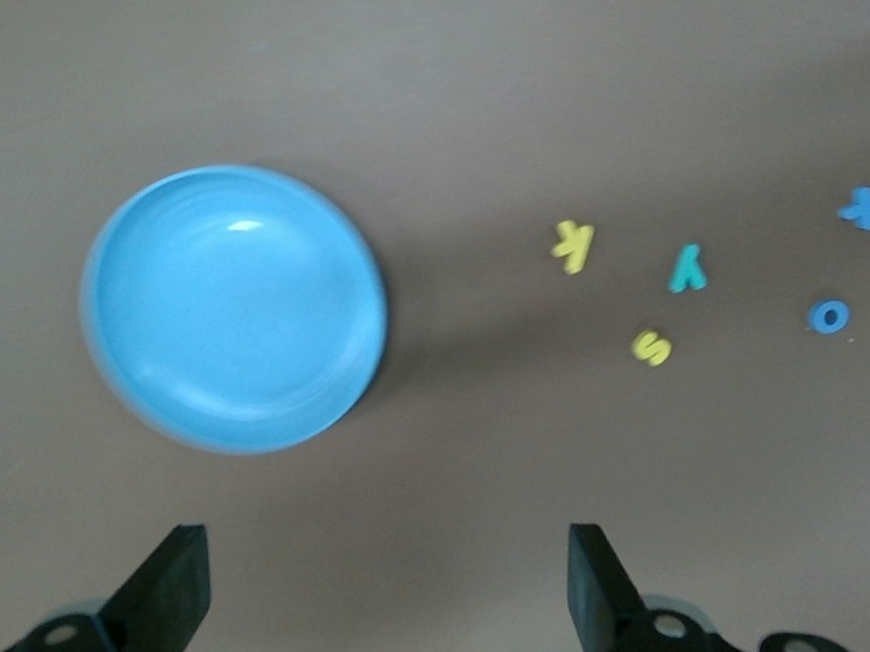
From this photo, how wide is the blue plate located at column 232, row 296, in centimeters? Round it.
20 centimeters
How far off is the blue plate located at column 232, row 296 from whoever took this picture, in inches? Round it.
17 inches
